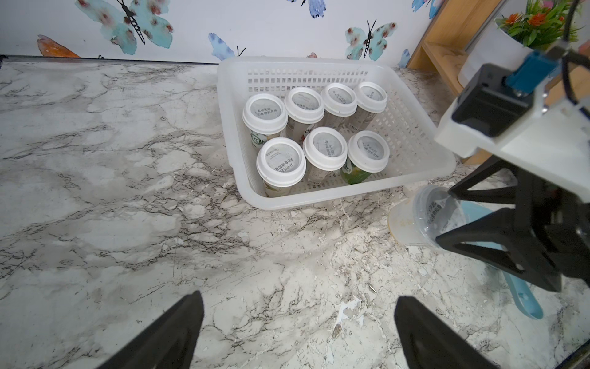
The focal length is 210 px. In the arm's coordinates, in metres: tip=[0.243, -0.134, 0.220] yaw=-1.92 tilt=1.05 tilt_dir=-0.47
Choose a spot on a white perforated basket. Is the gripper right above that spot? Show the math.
White perforated basket: at (421, 160)
Where the gripper would land: (264, 321)
Gap right in the picture ≈ 0.241 m
Gap up in the picture ≈ 0.218 m
Picture right, in the arm's axes = (cos(yaw), sin(yaw)) = (cos(-1.92), sin(-1.92)) = (-0.342, -0.940)
Picture up, in the arm's axes = (-sin(yaw), cos(yaw)) = (0.940, -0.342)
Move = gap right × picture right + gap up × picture up = 0.241 × (-0.342, -0.940) + 0.218 × (0.940, -0.342) = (0.122, -0.301) m
Target = tip + move = (0.243, -0.134) + (0.122, -0.301) = (0.365, -0.435) m
Length of the move = √(0.122² + (-0.301)²) = 0.325 m
Lined up (within 0.02 m)? 0.325 ≥ 0.02, so no
